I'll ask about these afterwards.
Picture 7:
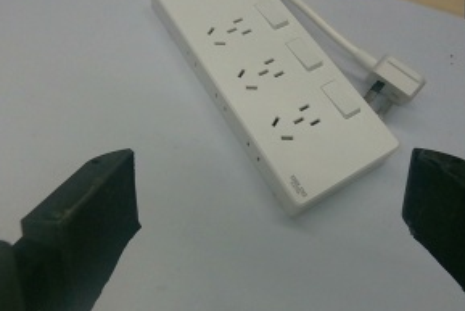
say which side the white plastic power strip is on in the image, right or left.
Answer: right
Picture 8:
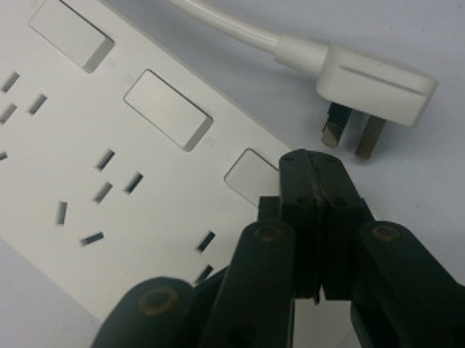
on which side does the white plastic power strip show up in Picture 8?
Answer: left
